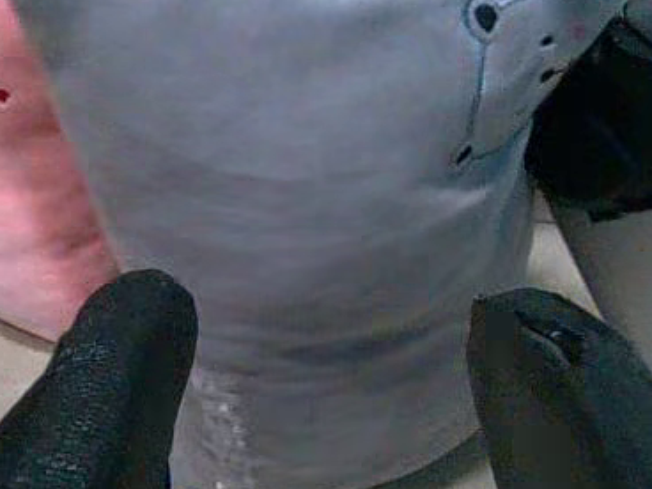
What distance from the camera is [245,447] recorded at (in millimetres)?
429

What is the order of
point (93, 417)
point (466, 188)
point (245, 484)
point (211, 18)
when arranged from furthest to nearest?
1. point (245, 484)
2. point (466, 188)
3. point (211, 18)
4. point (93, 417)

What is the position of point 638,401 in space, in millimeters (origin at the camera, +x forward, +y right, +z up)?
(72, 30, -15)

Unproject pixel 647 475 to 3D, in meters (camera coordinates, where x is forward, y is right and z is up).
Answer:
(0.065, 0.028, -0.020)

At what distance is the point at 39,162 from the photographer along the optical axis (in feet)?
1.456

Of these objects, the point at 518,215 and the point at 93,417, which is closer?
the point at 93,417

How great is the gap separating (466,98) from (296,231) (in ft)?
0.283

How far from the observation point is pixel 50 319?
0.529 m

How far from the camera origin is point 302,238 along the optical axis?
1.008 feet

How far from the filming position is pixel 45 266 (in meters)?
0.488

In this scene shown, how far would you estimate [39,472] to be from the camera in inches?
2.30

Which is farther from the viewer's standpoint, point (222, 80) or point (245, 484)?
point (245, 484)

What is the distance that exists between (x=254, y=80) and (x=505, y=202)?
147 mm

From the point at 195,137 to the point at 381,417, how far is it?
22.1 cm

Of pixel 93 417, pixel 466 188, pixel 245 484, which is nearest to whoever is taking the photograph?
pixel 93 417

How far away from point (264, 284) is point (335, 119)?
0.085 m

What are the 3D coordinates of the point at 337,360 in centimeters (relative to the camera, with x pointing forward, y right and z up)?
(37.9, 0.6, -6.0)

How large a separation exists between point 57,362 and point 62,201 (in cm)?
41.6

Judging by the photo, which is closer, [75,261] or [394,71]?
[394,71]

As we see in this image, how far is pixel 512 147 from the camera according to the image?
0.328m

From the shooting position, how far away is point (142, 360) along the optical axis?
7.4cm

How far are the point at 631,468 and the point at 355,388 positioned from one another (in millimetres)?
341

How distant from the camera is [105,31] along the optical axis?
25.7 centimetres
